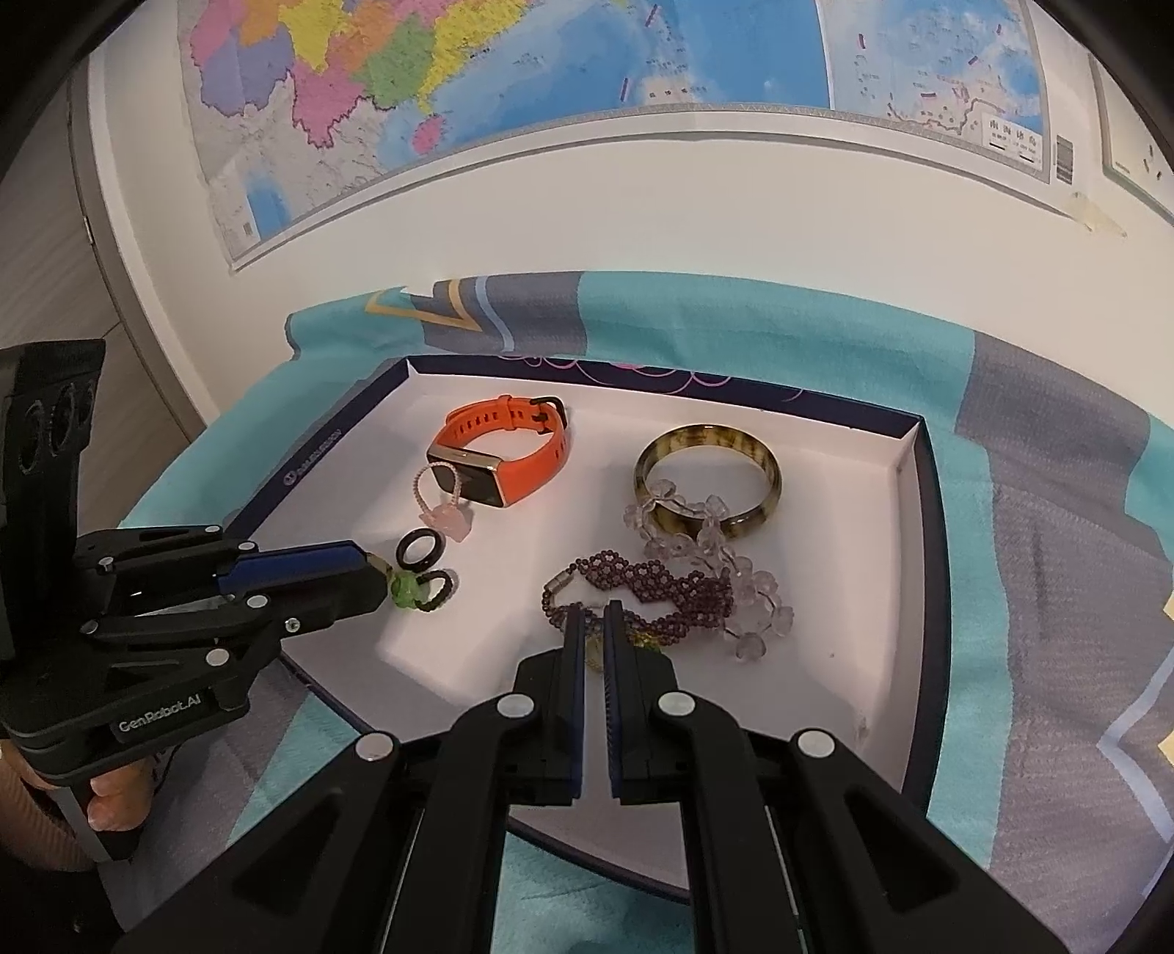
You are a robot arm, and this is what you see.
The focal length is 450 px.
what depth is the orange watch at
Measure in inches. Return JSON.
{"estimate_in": 7.2}
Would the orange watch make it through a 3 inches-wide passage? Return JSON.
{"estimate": true}
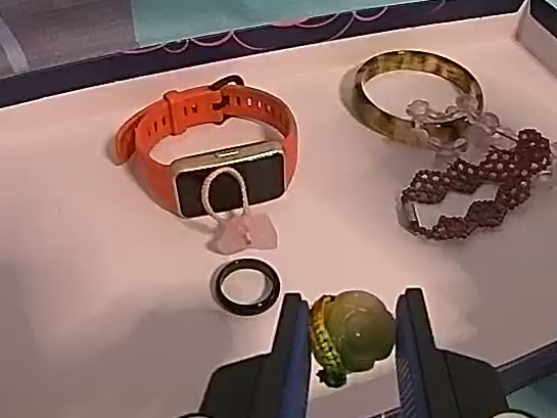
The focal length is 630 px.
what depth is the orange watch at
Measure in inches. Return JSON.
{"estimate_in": 9.0}
